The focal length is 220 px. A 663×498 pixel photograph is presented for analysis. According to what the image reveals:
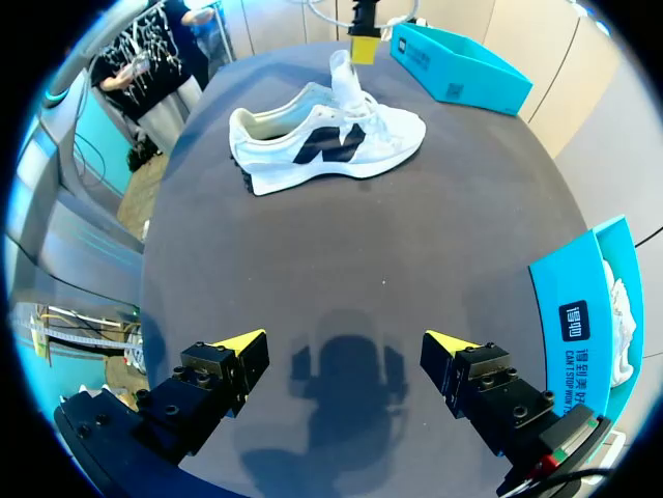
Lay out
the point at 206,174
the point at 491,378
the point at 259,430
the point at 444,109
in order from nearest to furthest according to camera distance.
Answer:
the point at 491,378, the point at 259,430, the point at 206,174, the point at 444,109

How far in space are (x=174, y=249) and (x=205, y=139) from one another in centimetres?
26.1

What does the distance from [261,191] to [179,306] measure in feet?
0.691

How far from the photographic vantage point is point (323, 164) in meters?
0.278

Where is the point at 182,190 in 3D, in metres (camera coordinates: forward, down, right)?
(0.310, -0.121, -0.305)

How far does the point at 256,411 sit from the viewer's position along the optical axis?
0.201 m

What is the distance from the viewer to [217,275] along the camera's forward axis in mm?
259

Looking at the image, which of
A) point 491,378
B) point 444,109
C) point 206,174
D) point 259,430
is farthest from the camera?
point 444,109

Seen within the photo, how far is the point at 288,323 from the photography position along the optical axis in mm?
240

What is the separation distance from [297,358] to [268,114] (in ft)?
1.032

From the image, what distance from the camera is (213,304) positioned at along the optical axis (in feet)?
0.806

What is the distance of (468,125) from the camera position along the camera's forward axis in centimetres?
36.1

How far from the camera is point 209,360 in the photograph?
6.0 cm

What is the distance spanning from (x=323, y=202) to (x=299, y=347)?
7.41 inches

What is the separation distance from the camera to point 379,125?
0.848 feet

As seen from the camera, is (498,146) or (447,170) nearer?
(447,170)

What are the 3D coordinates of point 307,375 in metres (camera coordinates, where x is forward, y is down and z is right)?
(0.220, 0.137, -0.045)

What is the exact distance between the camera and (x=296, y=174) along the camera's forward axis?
283 millimetres

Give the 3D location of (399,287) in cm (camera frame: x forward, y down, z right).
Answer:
(25.3, 3.9, 6.3)

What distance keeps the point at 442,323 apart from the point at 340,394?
14.8cm

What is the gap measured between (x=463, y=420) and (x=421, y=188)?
1.101ft

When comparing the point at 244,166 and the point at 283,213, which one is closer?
the point at 244,166
